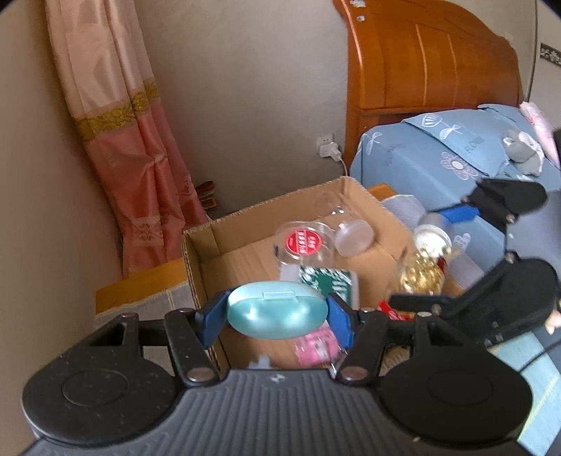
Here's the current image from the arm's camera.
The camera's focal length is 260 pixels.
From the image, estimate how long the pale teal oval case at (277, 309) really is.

5.4cm

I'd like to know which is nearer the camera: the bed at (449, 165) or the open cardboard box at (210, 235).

the open cardboard box

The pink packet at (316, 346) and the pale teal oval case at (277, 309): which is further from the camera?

the pink packet

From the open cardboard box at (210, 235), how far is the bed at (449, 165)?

81.1cm

